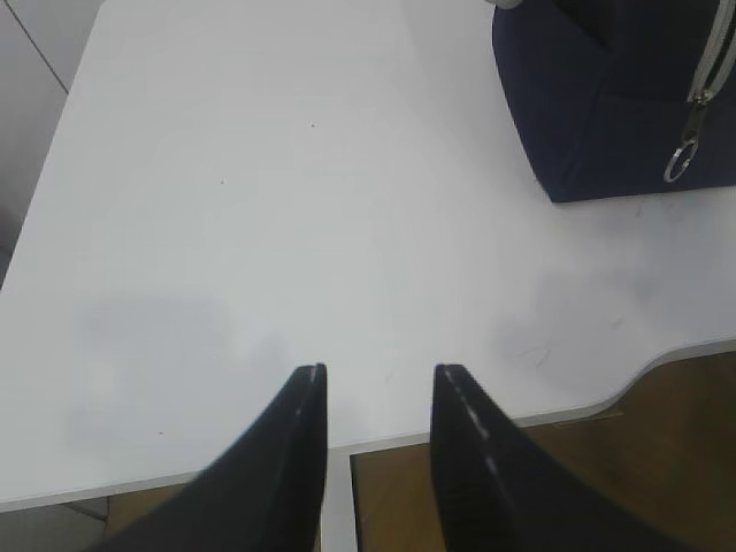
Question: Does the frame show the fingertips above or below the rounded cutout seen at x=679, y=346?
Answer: below

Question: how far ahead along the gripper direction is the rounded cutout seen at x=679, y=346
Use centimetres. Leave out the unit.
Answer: 19.6

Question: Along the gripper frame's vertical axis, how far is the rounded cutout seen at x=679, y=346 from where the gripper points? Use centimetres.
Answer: down 9.3

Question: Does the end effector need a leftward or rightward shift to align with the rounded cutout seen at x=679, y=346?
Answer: right

